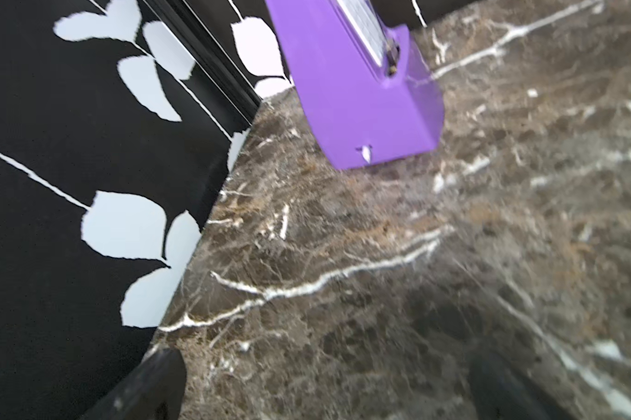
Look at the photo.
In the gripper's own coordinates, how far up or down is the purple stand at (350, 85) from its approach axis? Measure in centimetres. up: 4 cm
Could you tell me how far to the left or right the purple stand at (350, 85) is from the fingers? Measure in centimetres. right: 2 cm
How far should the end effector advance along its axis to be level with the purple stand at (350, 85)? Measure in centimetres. 19 cm
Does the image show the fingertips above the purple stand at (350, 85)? no
